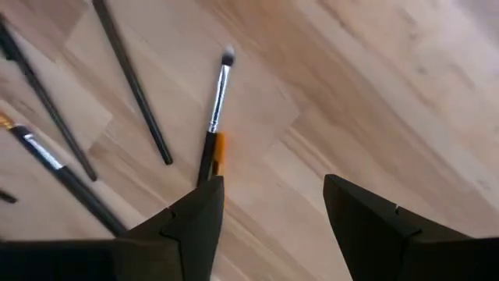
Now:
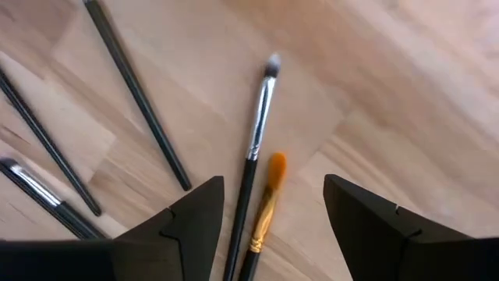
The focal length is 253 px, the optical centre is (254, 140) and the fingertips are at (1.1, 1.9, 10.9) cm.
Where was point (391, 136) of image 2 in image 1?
[339, 131]
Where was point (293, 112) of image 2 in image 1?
[257, 104]
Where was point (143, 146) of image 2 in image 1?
[134, 124]
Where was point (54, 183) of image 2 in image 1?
[59, 150]
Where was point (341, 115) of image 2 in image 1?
[298, 111]
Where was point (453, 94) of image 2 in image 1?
[389, 98]
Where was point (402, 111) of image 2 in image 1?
[348, 110]
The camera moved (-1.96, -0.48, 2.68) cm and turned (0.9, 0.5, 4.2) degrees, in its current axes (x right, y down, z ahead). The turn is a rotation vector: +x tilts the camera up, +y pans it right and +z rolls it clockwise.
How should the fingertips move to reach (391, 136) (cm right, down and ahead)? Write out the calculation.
In image 1: (339, 131)
Lens distortion: small
Corrected for the turn = (339, 131) rotated by (-0.9, -0.5, -4.2) degrees = (336, 129)
Parallax in x = 336 - 391 = -55 px
Pixels from centre = 336 - 254 = 82 px
Depth = (focal length * move right - pixels from centre * move ahead) / parallax = (253 * (-1.96) - 82 * 2.68) / (-55) = (-495.88 - 219.76) / (-55) = -715.64 / (-55) = 13.0 cm
Right of the camera = (x - centre x) * depth / focal length = (391 - 254) * 13.0 / 253 = 7.0 cm
Down from the camera = (y - centre y) * depth / focal length = (136 - 140) * 13.0 / 253 = -0.2 cm
From the fingertips = (right, down, depth) - fingertips = (7.0, -0.2, 13.0) - (1.1, 1.9, 10.9) = (5.9, -2.1, 2.1) cm
Between the fingers? no
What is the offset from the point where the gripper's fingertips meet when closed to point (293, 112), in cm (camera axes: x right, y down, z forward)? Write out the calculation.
In image 1: (257, 104)
Lens distortion: small
Corrected for the turn = (257, 104) rotated by (-0.9, -0.5, -4.2) degrees = (252, 108)
Parallax in x = 252 - 293 = -41 px
Pixels from centre = 252 - 254 = -2 px
Depth = (focal length * move right - pixels from centre * move ahead) / parallax = (253 * (-1.96) - (-2) * 2.68) / (-41) = (-495.88 - (-5.36)) / (-41) = -490.52 / (-41) = 12.0 cm
Right of the camera = (x - centre x) * depth / focal length = (293 - 254) * 12.0 / 253 = 1.8 cm
Down from the camera = (y - centre y) * depth / focal length = (112 - 140) * 12.0 / 253 = -1.3 cm
From the fingertips = (right, down, depth) - fingertips = (1.8, -1.3, 12.0) - (1.1, 1.9, 10.9) = (0.7, -3.2, 1.1) cm
Between the fingers? no
